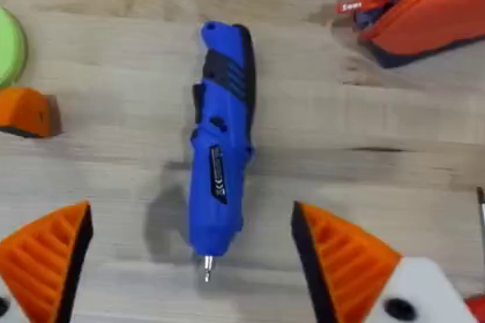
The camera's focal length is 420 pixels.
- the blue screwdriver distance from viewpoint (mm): 357
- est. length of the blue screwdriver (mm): 199
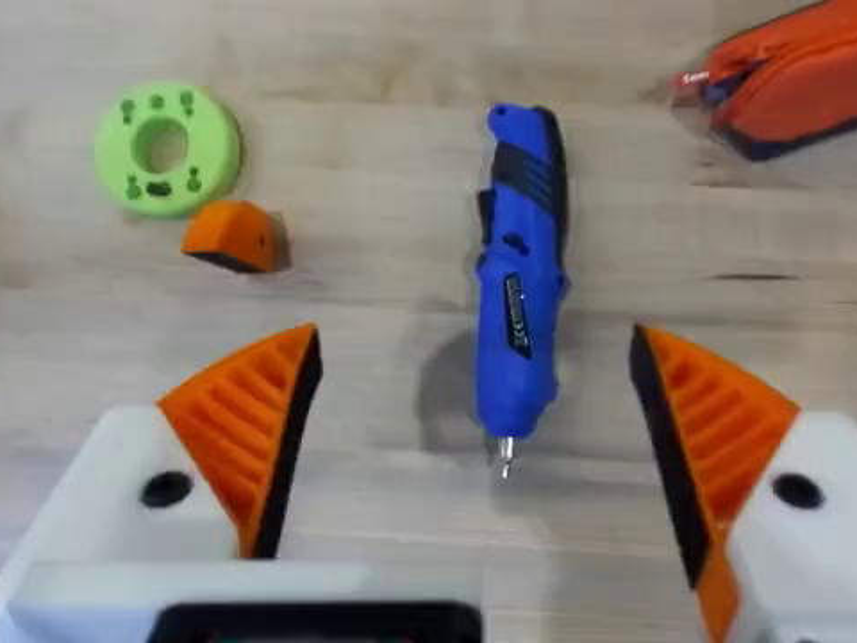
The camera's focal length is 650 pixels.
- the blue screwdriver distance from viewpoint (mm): 387
